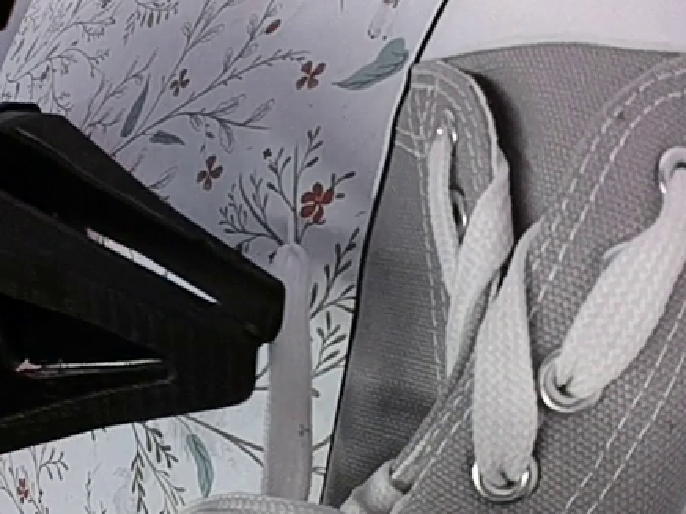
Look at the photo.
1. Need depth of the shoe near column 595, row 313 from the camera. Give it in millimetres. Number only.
63
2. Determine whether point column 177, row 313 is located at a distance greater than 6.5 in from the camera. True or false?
false
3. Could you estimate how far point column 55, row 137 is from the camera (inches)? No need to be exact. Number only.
4
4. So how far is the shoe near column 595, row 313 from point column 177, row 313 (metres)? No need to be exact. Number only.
0.07
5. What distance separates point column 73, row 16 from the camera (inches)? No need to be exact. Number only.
15
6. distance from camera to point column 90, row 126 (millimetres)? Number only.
282
